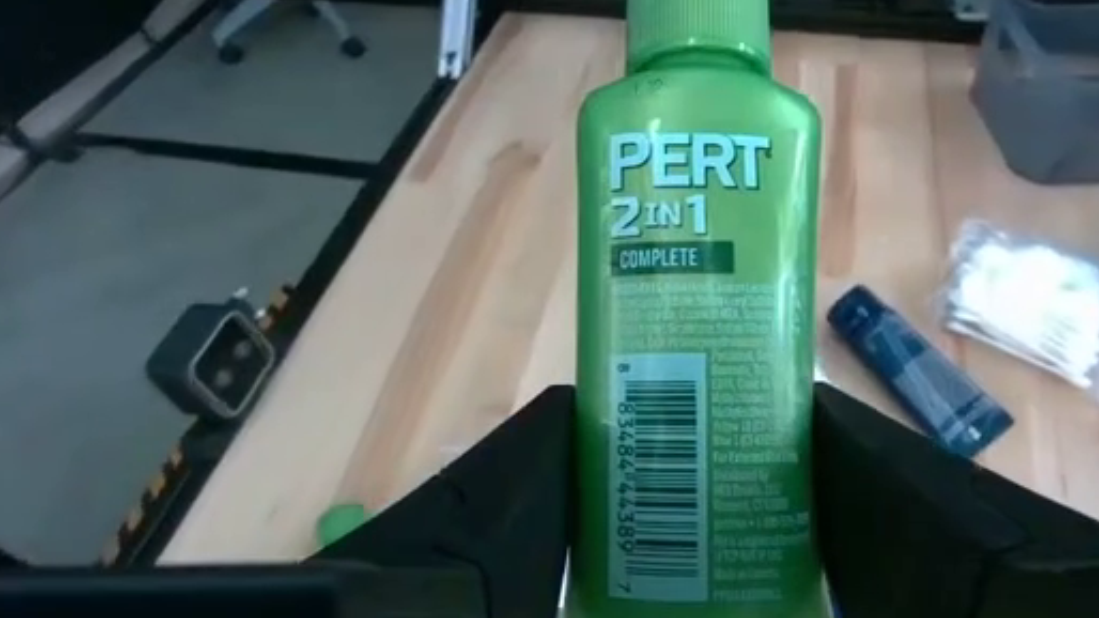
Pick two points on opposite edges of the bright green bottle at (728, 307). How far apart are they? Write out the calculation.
Physical span ≈ 3.2 cm
Edge pixels: (580, 307), (813, 307)
Apparent span = 813 − 580 = 233 px
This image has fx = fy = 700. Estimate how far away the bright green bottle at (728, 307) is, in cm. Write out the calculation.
Depth = focal length × physical span / apparent span = 700 × 3.2 / 233 = 9.6 cm
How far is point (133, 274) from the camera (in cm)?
164.9
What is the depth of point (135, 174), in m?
1.896
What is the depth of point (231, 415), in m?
0.360
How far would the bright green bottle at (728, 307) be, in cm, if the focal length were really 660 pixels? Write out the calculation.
Depth = focal length × physical span / apparent span = 660 × 3.2 / 233 = 9.1 cm
